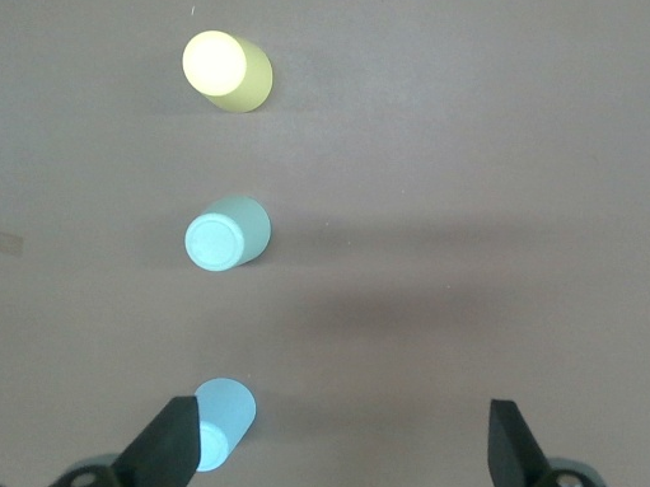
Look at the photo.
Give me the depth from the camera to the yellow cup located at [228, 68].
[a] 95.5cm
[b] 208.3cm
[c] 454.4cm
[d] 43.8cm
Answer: d
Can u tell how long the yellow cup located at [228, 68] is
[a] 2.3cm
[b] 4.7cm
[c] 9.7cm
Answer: c
